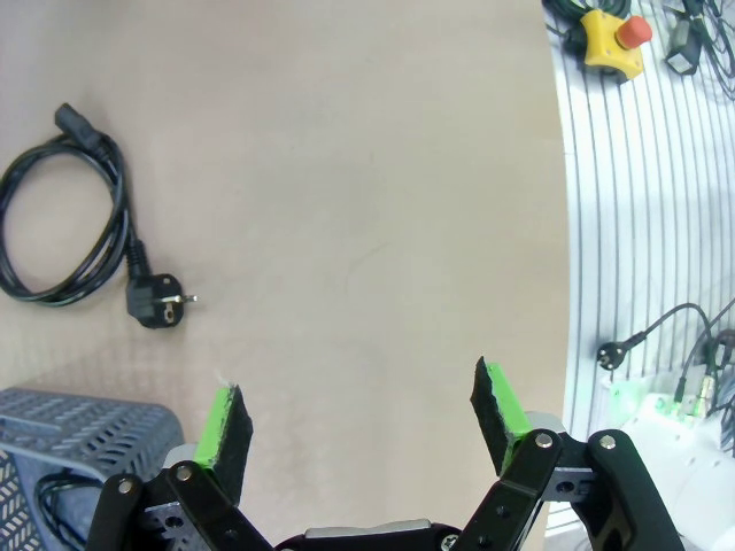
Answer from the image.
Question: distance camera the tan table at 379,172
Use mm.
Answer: About 292 mm.

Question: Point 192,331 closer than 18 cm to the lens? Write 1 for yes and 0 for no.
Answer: 0

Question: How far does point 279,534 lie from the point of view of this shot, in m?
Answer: About 0.302 m from the camera.

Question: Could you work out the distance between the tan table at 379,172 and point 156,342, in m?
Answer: Close to 0.208 m.

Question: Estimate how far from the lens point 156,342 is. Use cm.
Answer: It's about 28.4 cm away.

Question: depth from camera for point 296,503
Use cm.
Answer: It's roughly 30.1 cm from the lens.

